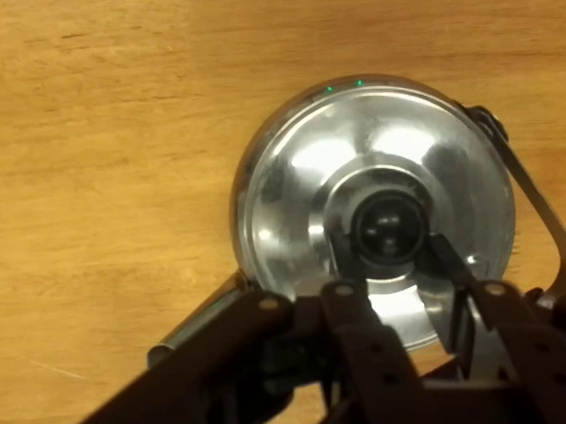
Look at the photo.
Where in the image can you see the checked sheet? I don't see a checked sheet.
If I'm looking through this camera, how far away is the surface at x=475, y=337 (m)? 0.109 m
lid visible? yes
